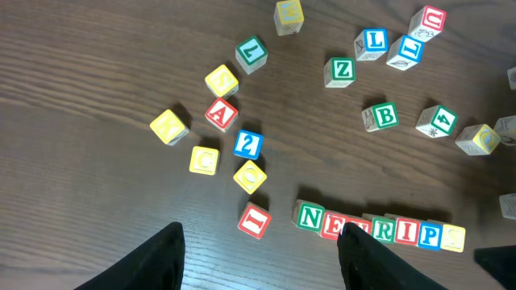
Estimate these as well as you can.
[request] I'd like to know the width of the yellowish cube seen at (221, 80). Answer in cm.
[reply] Just about 3.2 centimetres.
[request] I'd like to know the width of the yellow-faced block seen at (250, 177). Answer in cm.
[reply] Just about 2.9 centimetres.
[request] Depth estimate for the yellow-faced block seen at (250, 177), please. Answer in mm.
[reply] Maybe 308 millimetres.
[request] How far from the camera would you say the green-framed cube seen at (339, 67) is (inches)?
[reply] The camera is 12.9 inches from the green-framed cube seen at (339, 67).
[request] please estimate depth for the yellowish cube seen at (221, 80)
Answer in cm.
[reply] Estimated at 31.4 centimetres.
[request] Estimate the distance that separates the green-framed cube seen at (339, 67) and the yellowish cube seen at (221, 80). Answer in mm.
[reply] Approximately 148 millimetres.
